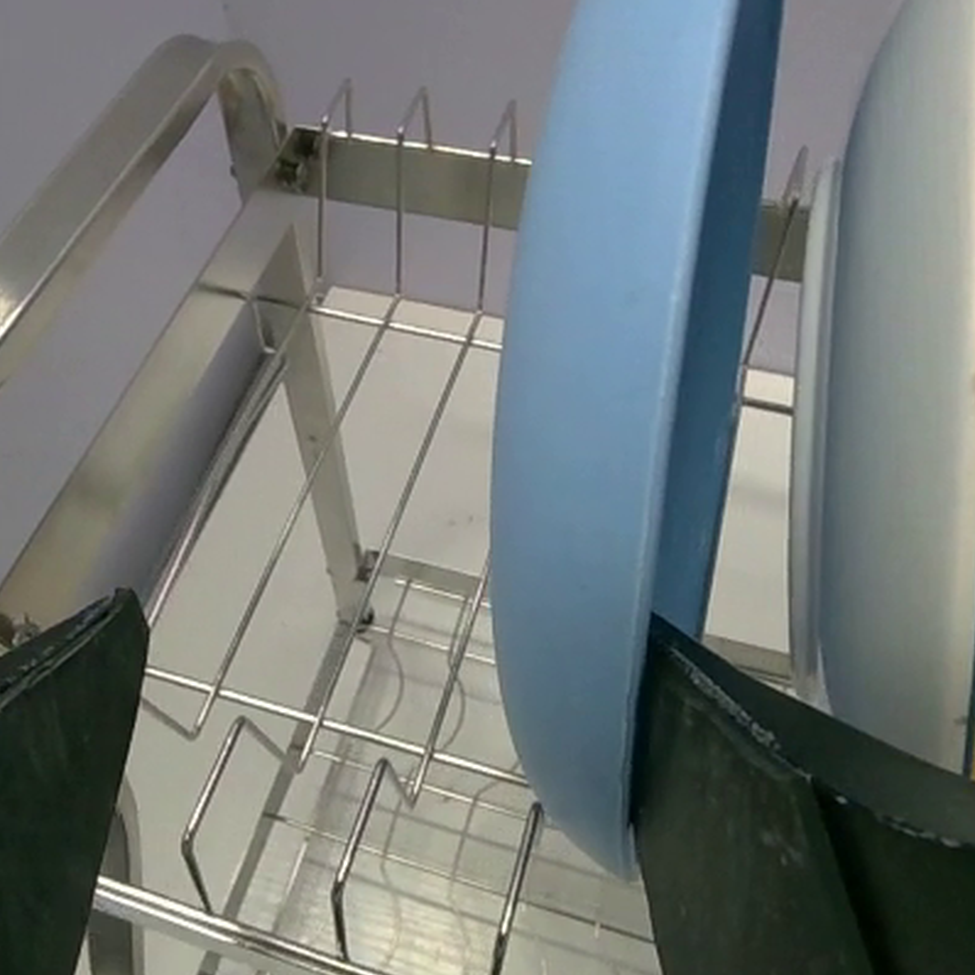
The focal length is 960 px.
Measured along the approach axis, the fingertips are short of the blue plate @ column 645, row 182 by 0.5 inches.
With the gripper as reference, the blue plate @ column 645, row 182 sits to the right.
